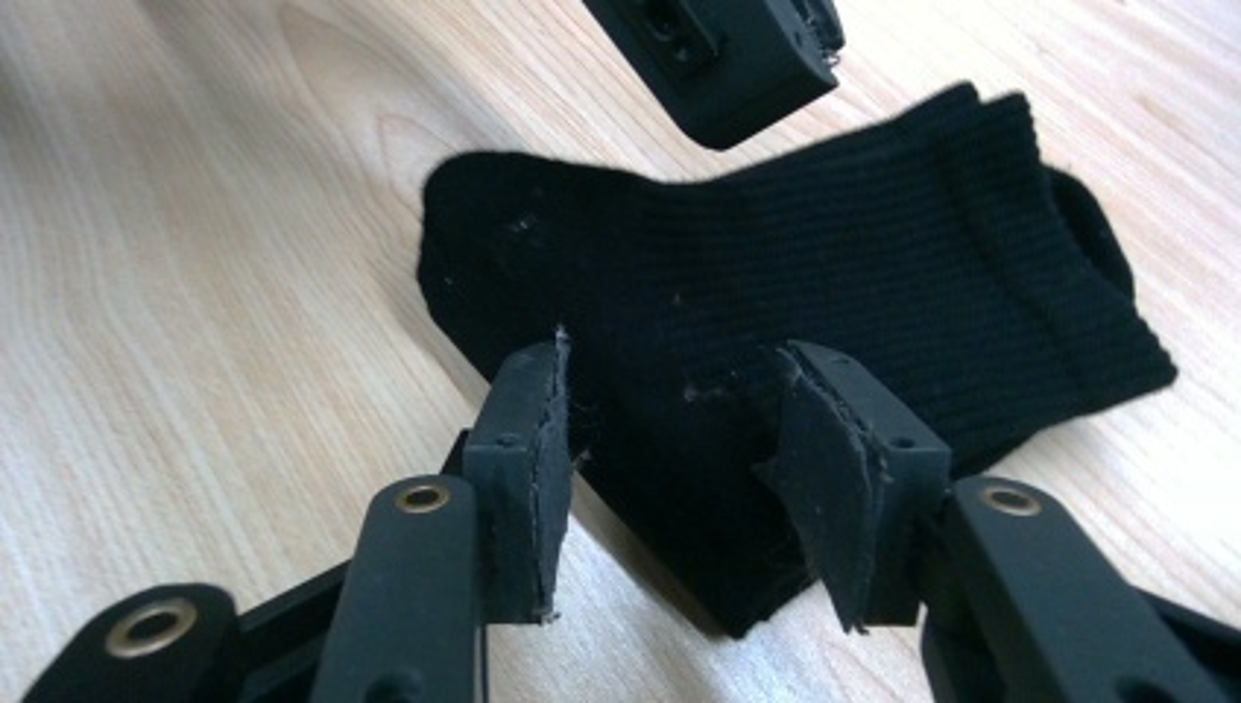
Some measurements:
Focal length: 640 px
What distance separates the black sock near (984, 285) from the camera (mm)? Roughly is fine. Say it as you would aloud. One hundred forty-two millimetres.
